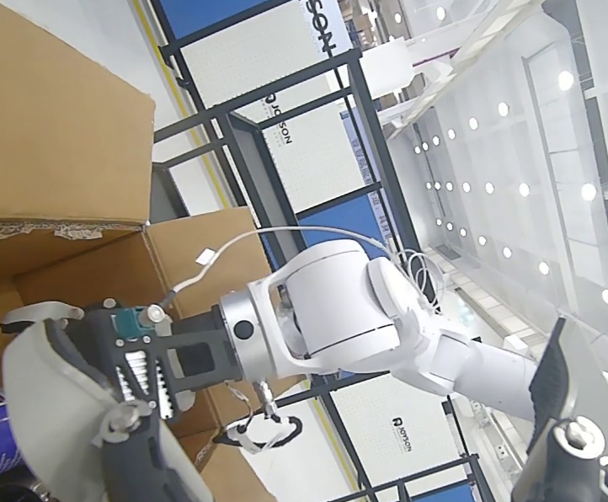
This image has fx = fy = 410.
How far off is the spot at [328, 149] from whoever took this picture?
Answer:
Somewhere near 3125 millimetres.
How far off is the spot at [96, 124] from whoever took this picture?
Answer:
Somewhere near 334 millimetres.
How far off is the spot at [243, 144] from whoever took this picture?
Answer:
Somewhere near 1077 millimetres.
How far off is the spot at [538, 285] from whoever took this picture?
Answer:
Somewhere near 5690 millimetres.
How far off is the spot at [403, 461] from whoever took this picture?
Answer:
Somewhere near 3362 millimetres.
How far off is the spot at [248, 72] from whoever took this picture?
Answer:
Somewhere near 3129 millimetres.
